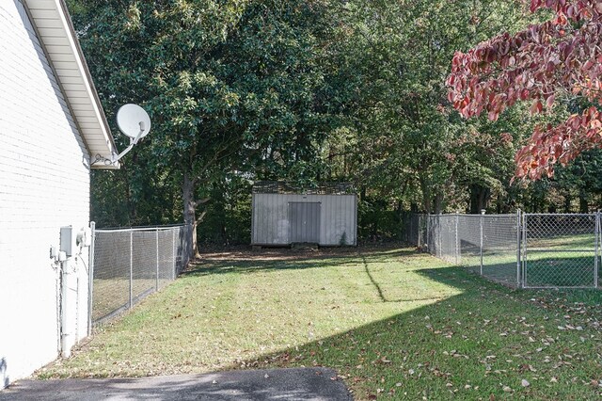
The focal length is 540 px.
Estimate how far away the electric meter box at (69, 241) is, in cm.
638.7
